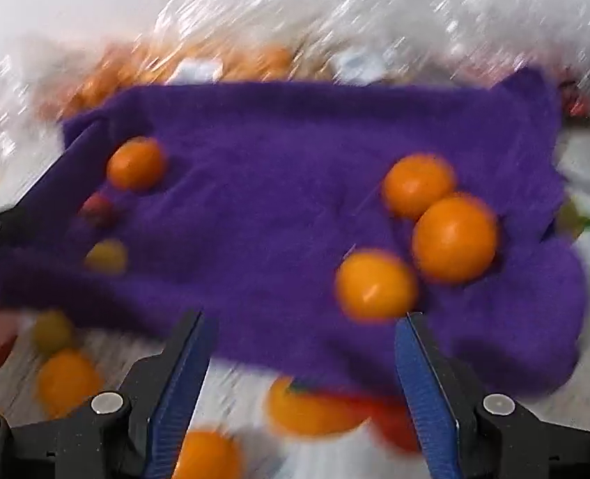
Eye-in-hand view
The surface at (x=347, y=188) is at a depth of 27 cm.
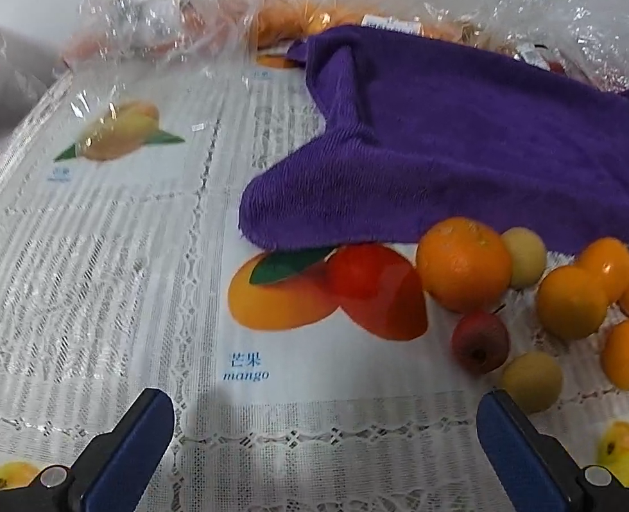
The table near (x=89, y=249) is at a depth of 17 cm.
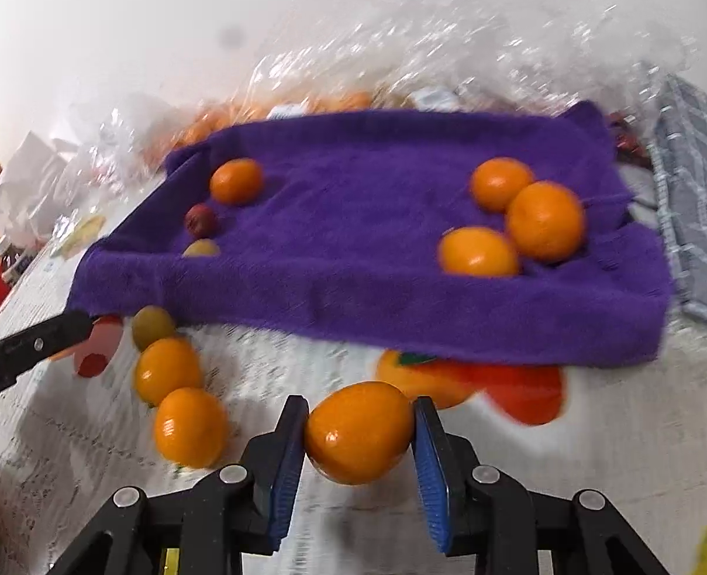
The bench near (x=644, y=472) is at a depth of 9 cm.
